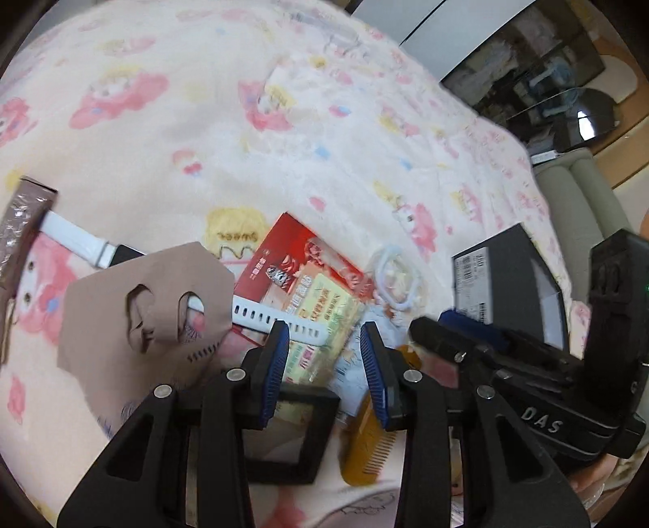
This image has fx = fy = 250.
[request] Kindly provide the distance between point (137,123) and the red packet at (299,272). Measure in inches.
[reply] Approximately 6.6in
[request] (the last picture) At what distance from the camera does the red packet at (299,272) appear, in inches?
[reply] Approximately 6.6in
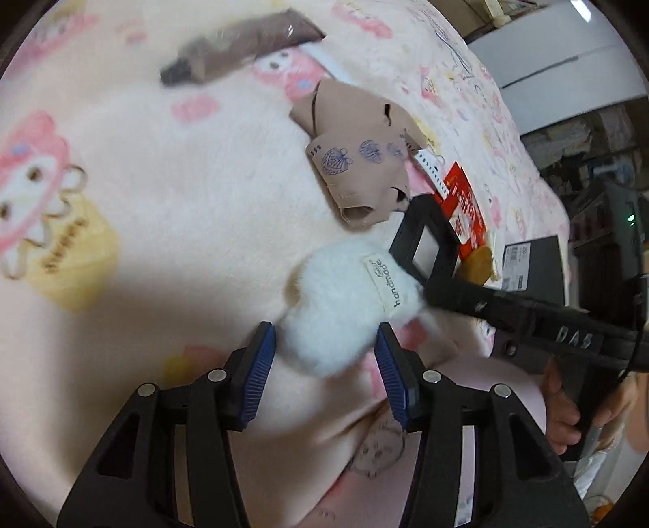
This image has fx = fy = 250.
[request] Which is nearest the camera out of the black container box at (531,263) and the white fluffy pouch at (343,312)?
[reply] The white fluffy pouch
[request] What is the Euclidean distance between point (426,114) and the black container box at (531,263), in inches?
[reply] Approximately 10.4in
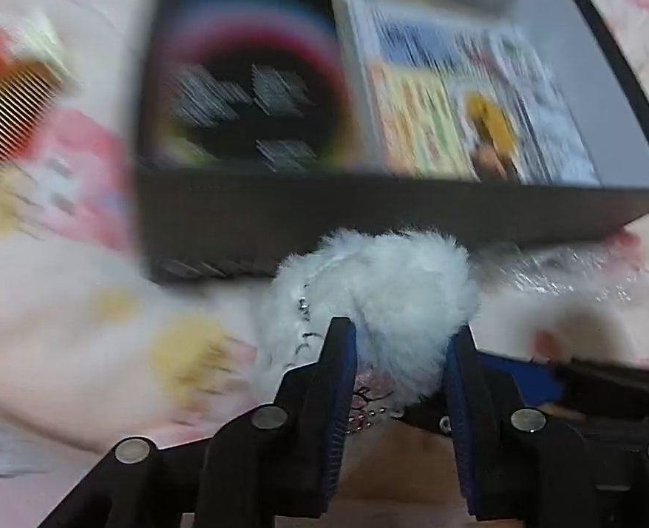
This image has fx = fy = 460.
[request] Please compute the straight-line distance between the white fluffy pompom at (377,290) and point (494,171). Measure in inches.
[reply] Approximately 6.1in
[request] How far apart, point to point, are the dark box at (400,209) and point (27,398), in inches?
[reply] Approximately 7.3in
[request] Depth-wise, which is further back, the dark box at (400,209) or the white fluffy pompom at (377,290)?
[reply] The dark box
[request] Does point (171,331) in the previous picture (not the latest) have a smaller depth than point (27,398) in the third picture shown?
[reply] Yes
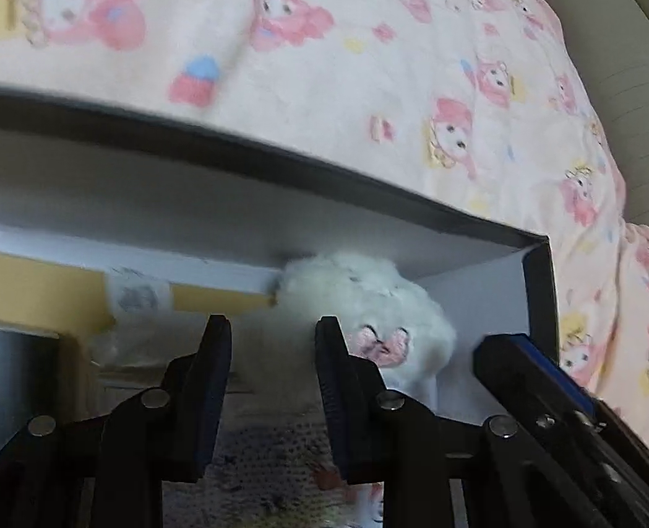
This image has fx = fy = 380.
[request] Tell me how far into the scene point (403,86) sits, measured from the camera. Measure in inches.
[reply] Approximately 11.4in
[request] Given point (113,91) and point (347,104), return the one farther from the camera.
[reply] Point (347,104)
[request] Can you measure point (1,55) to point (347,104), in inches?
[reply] Approximately 8.6in
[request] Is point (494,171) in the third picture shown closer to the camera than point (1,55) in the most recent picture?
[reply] No
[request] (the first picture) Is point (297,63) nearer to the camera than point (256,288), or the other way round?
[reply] Point (256,288)
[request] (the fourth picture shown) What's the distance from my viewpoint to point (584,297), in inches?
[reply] Approximately 13.4in
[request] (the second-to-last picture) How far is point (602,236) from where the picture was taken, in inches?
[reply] Approximately 10.4in
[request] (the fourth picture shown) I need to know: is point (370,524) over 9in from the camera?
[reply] No
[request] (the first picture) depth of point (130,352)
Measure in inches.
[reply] Approximately 3.4in
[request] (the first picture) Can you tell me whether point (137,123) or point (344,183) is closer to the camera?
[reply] Point (137,123)
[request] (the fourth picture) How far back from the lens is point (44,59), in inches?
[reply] Approximately 5.2in
